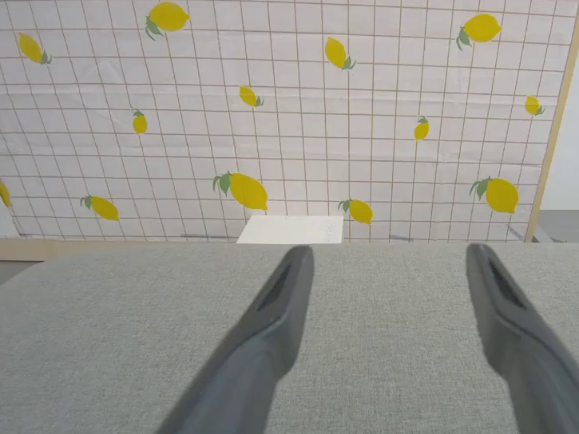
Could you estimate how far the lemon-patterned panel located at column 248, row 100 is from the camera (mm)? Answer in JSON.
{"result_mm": 860}

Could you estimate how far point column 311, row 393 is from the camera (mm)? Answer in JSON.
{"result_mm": 246}

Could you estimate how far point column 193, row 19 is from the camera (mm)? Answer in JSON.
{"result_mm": 805}

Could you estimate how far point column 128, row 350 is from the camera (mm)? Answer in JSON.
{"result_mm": 305}

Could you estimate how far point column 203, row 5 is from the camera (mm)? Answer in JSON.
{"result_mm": 791}

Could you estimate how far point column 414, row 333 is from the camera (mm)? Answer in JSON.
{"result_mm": 280}

